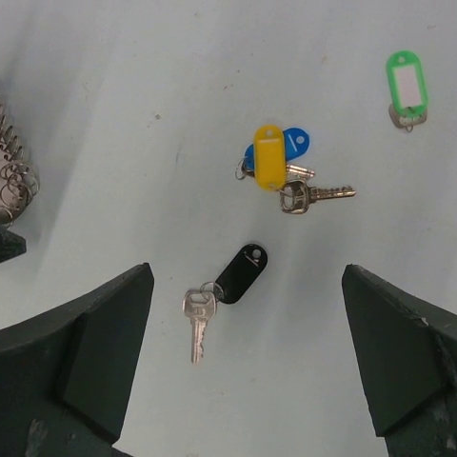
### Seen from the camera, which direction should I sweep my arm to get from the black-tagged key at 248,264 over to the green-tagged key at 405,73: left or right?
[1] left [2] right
2

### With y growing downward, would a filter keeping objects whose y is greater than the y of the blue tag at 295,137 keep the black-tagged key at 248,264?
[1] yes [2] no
1

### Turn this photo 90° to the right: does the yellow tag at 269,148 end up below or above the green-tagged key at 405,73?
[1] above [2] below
1

